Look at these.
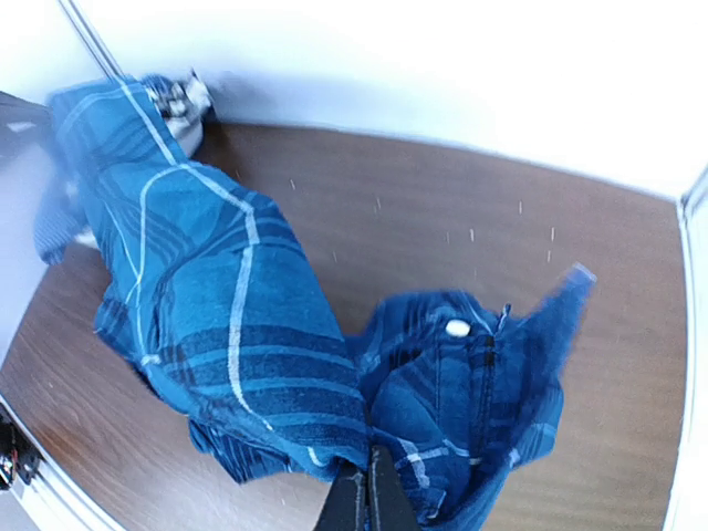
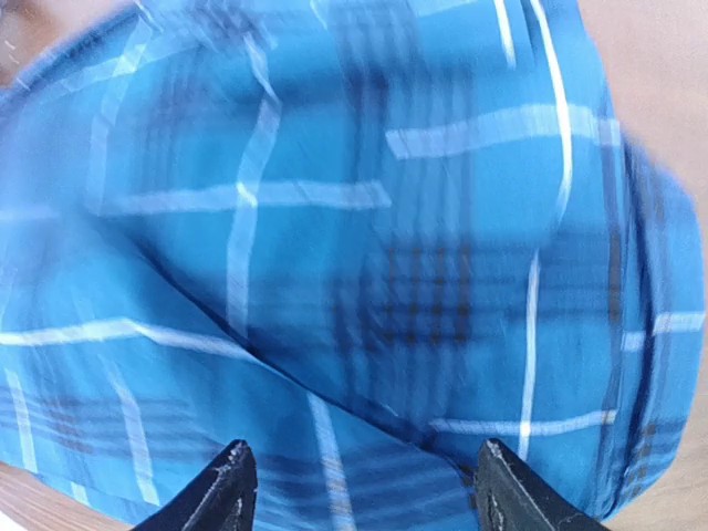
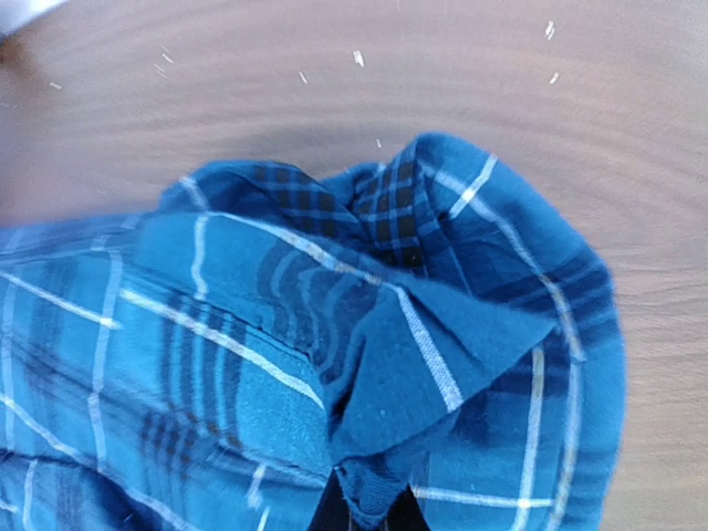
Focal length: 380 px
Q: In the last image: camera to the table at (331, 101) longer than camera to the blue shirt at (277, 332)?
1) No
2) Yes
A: 2)
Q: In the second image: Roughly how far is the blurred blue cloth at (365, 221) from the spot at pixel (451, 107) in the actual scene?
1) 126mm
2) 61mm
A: 2)
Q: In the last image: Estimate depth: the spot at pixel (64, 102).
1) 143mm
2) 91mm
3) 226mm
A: 3)
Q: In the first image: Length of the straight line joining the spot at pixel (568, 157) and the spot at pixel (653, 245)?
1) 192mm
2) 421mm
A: 1)
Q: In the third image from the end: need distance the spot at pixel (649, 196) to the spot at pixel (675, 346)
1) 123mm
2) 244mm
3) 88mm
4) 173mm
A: 2)
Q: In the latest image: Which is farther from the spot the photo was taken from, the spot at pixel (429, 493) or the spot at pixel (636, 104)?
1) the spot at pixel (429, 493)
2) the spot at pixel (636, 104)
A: 2)
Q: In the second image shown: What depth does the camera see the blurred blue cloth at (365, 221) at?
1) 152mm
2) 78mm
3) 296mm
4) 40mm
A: 1)
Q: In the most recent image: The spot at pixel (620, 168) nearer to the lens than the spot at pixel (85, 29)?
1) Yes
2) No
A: 1)
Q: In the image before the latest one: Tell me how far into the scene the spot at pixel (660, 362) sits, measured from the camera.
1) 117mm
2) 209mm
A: 1)
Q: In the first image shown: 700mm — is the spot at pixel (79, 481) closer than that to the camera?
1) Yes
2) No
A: 1)
